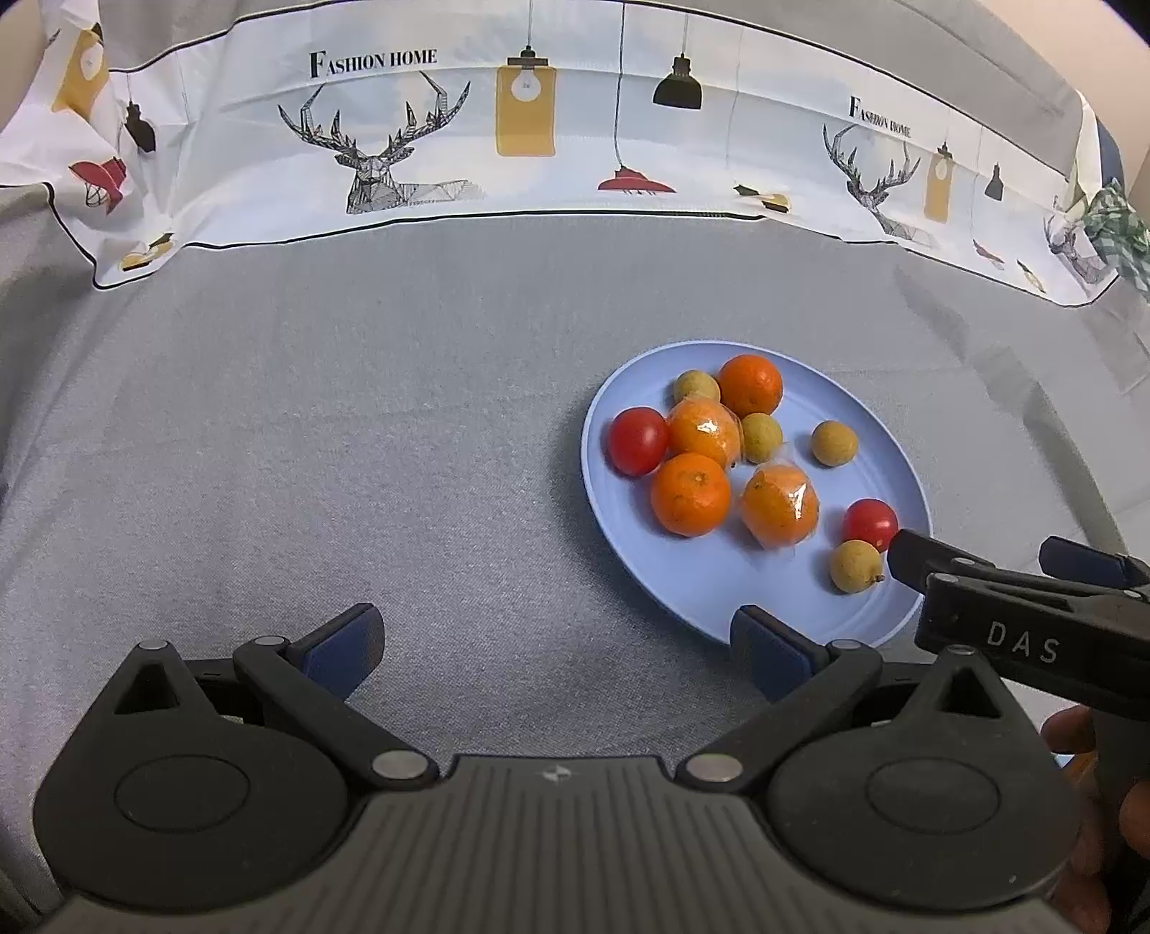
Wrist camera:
| width of the orange at (688, 488) in scene (centimetres) | 3.8 |
| the light blue plate at (701, 578) depth (centimetres) | 23.9 |
| the yellow fruit at (832, 442) → the light blue plate at (701, 578) length (centimetres) | 12.0 |
